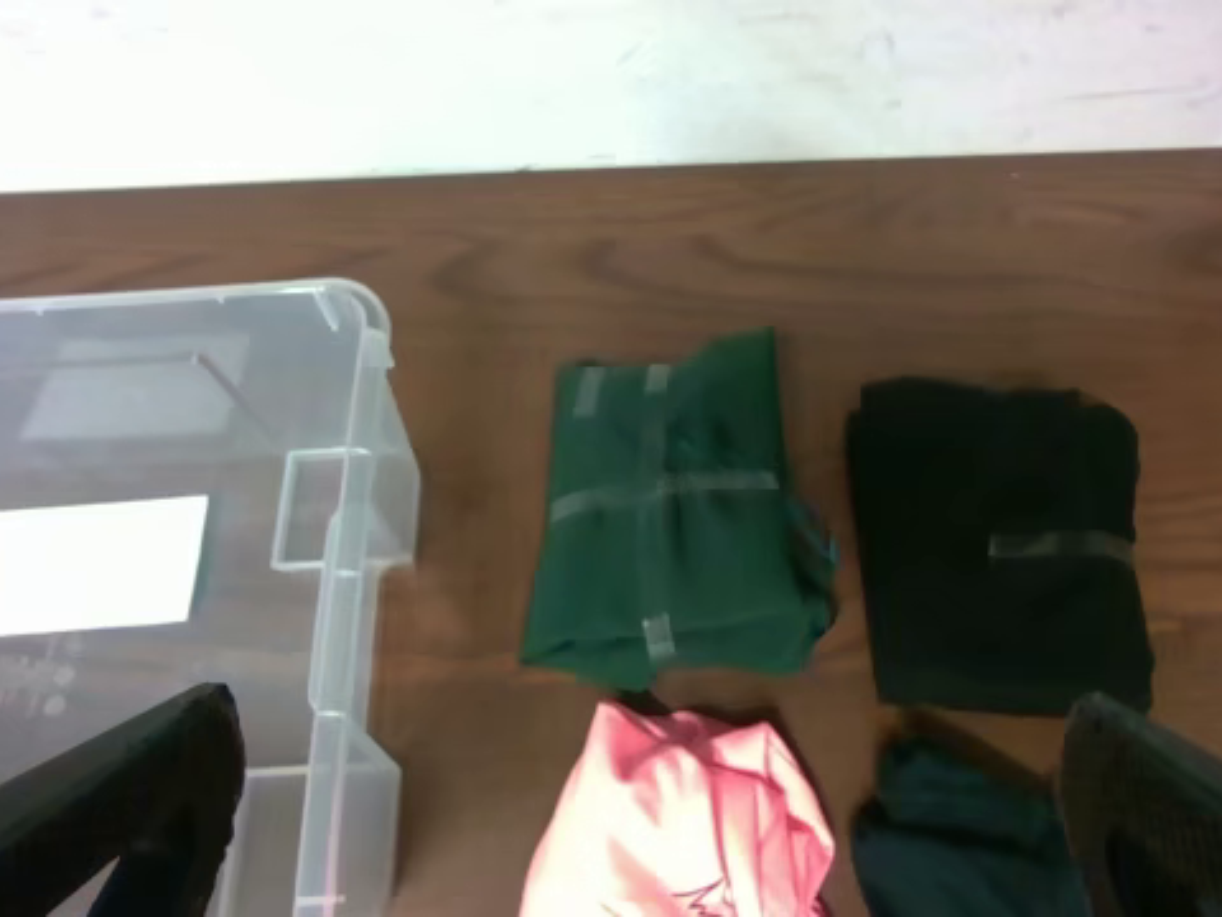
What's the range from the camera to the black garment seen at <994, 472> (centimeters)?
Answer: Depth: 42.4 cm.
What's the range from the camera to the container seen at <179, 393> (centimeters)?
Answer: Depth: 42.2 cm.
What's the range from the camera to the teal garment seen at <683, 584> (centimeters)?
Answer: Depth: 39.7 cm.
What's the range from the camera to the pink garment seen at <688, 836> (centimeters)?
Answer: Depth: 34.3 cm.
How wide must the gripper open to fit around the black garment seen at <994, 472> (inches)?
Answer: I'd say 5.2 in.
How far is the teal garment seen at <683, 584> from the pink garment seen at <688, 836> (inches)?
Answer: Around 4.4 in, point to point.
